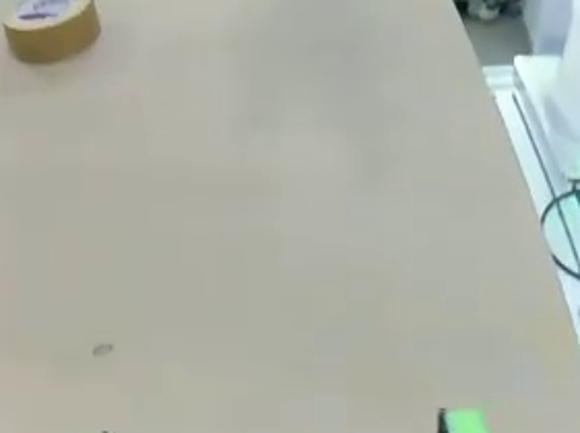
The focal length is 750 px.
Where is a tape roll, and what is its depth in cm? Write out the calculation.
Pixel: (52, 25)
Endpoints: (6, 36), (96, 13)
Apparent size = √((96 - 6)² + (36 - 13)²) = 93 px
Actual size ≈ 10.6 cm
Depth = focal length · actual size / apparent size = 750 · 10.6 / 93 = 85.5 cm
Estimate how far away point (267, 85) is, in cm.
74.5
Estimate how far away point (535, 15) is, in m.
2.099
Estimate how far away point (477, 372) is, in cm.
50.0
